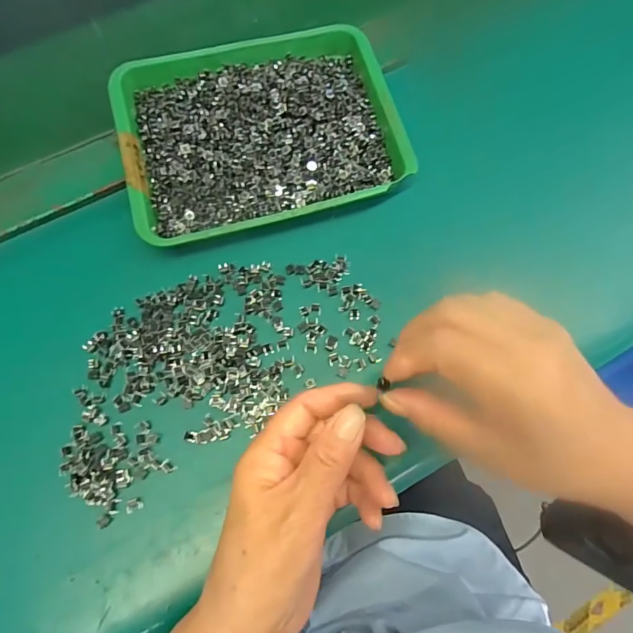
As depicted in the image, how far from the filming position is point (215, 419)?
0.28 metres

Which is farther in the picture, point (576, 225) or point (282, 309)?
point (576, 225)

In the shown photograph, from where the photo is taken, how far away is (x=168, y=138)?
338mm

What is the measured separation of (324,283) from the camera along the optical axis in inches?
12.58

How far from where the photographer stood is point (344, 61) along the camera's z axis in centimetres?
37.9

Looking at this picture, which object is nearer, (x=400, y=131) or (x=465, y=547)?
(x=400, y=131)

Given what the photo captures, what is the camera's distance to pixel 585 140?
0.52 meters

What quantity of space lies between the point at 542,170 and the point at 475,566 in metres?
0.48

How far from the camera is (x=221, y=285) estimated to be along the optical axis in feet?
1.05

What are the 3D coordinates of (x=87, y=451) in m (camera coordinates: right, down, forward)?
(-0.147, 0.087, 0.279)

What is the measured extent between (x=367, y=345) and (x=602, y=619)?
974mm

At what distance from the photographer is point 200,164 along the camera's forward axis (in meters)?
0.33

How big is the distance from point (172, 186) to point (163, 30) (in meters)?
0.21

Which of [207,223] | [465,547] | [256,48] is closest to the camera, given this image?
[207,223]

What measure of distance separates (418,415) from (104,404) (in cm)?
20.8

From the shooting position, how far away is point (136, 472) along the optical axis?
0.28 m

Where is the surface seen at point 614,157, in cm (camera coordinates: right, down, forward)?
(33.7, -18.0, 49.1)

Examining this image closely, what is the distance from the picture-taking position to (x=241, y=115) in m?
0.34

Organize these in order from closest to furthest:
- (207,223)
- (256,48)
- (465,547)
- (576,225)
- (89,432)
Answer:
(89,432)
(207,223)
(256,48)
(465,547)
(576,225)

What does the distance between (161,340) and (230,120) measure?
0.18 metres

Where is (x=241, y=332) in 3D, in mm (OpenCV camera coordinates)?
(-52, 11, 305)

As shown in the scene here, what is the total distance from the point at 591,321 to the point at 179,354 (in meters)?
0.50

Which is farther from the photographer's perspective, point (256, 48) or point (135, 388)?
point (256, 48)
